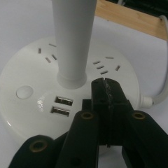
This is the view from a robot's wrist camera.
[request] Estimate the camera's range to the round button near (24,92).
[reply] around 11.3 cm
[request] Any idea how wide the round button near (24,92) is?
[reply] around 1.2 cm
